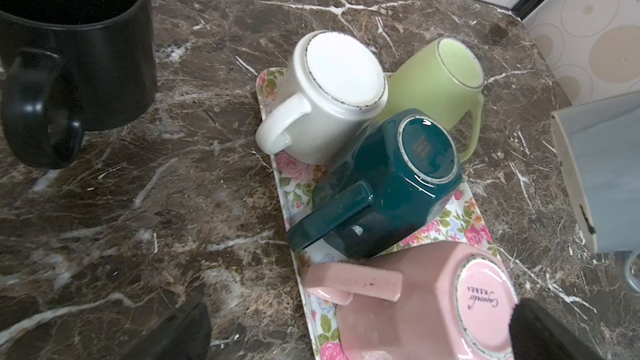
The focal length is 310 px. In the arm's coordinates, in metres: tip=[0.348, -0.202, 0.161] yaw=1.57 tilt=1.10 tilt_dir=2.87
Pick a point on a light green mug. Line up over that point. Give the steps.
Light green mug: at (436, 83)
Spot straight below the gripper: (251, 341)
Error right in the image ≈ 0.107 m
Error up in the image ≈ 0.180 m
Image right, in the arm's axes = (cos(yaw), sin(yaw)) = (cos(1.57), sin(1.57)) = (0.001, 1.000)
Image up, in the arm's axes = (-sin(yaw), cos(yaw)) = (-1.000, 0.001)
Move = error right × image right + error up × image up = 0.107 × (0.001, 1.000) + 0.180 × (-1.000, 0.001) = (-0.180, 0.107) m
New position = tip + move = (0.348, -0.202) + (-0.180, 0.107) = (0.168, -0.095) m
Distance to move = √((-0.180)² + 0.107²) = 0.209 m
Lined up to begin with (within 0.02 m)? 0.209 ≥ 0.02, so no
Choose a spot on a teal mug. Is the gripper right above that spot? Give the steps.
Teal mug: at (393, 179)
Spot straight below the gripper: (251, 341)
Error right in the image ≈ 0.047 m
Error up in the image ≈ 0.075 m
Image right, in the arm's axes = (cos(yaw), sin(yaw)) = (cos(1.57), sin(1.57)) = (0.001, 1.000)
Image up, in the arm's axes = (-sin(yaw), cos(yaw)) = (-1.000, 0.001)
Move = error right × image right + error up × image up = 0.047 × (0.001, 1.000) + 0.075 × (-1.000, 0.001) = (-0.075, 0.047) m
New position = tip + move = (0.348, -0.202) + (-0.075, 0.047) = (0.273, -0.155) m
Distance to move = √((-0.075)² + 0.047²) = 0.089 m
Lined up (within 0.02 m)? 0.089 ≥ 0.02, so no
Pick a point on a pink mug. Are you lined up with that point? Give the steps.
Pink mug: at (422, 321)
Spot straight below the gripper: (251, 341)
Error right in the image ≈ 0.065 m
Error up in the image ≈ 0.006 m
Image right, in the arm's axes = (cos(yaw), sin(yaw)) = (cos(1.57), sin(1.57)) = (0.001, 1.000)
Image up, in the arm's axes = (-sin(yaw), cos(yaw)) = (-1.000, 0.001)
Move = error right × image right + error up × image up = 0.065 × (0.001, 1.000) + 0.006 × (-1.000, 0.001) = (-0.006, 0.065) m
New position = tip + move = (0.348, -0.202) + (-0.006, 0.065) = (0.342, -0.137) m
Distance to move = √((-0.006)² + 0.065²) = 0.065 m
Lined up (within 0.02 m)? 0.065 ≥ 0.02, so no
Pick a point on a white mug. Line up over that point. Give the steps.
White mug: at (331, 96)
Spot straight below the gripper: (251, 341)
Error right in the image ≈ 0.014 m
Error up in the image ≈ 0.139 m
Image right, in the arm's axes = (cos(yaw), sin(yaw)) = (cos(1.57), sin(1.57)) = (0.001, 1.000)
Image up, in the arm's axes = (-sin(yaw), cos(yaw)) = (-1.000, 0.001)
Move = error right × image right + error up × image up = 0.014 × (0.001, 1.000) + 0.139 × (-1.000, 0.001) = (-0.139, 0.014) m
New position = tip + move = (0.348, -0.202) + (-0.139, 0.014) = (0.209, -0.188) m
Distance to move = √((-0.139)² + 0.014²) = 0.140 m
Lined up to begin with (within 0.02 m)? 0.140 ≥ 0.02, so no
